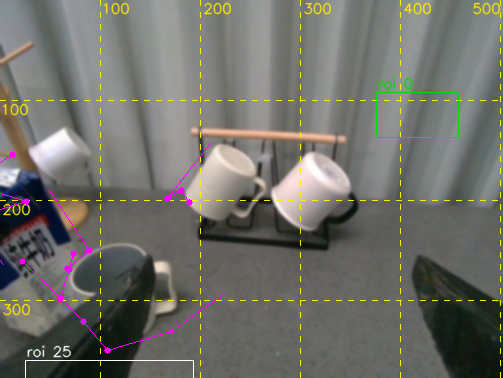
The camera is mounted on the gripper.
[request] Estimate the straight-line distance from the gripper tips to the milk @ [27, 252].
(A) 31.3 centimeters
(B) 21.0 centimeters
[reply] (A)
